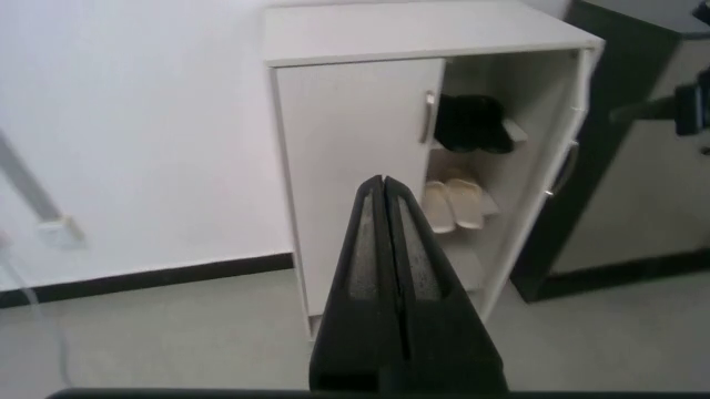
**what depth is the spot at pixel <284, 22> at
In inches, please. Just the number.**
25.2

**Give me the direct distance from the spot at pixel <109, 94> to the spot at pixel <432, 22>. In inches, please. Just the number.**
27.0

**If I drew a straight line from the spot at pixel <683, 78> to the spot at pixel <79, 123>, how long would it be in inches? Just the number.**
48.9

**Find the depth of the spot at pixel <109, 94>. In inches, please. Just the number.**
30.5

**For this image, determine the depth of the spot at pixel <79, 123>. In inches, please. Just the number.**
31.4

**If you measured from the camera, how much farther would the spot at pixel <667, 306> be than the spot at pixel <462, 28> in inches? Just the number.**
22.4

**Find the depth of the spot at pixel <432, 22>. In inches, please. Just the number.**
25.1

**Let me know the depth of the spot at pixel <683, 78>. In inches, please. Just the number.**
26.8

